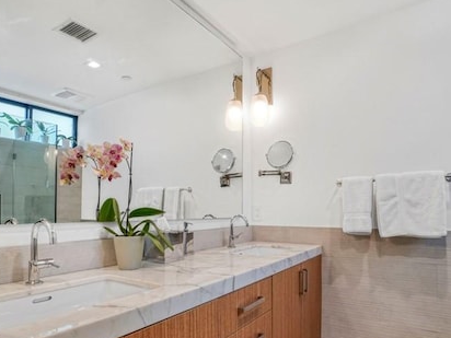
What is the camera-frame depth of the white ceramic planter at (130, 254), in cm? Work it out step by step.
Opposite edges: (128, 236), (128, 270)
Physical size across the line of sight ≈ 14.8 cm
Size in the image = 270 − 236 = 34 px
Focal length ≈ 310 px
Depth = focal length × physical size ÷ size in the image = 310 × 14.8 ÷ 34 = 134.9 cm
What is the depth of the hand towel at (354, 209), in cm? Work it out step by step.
Opposite edges: (356, 176), (356, 235)
Physical size across the line of sight ≈ 35.4 cm
Size in the image = 235 − 176 = 59 px
Depth = focal length × physical size ÷ size in the image = 310 × 35.4 ÷ 59 = 186.0 cm
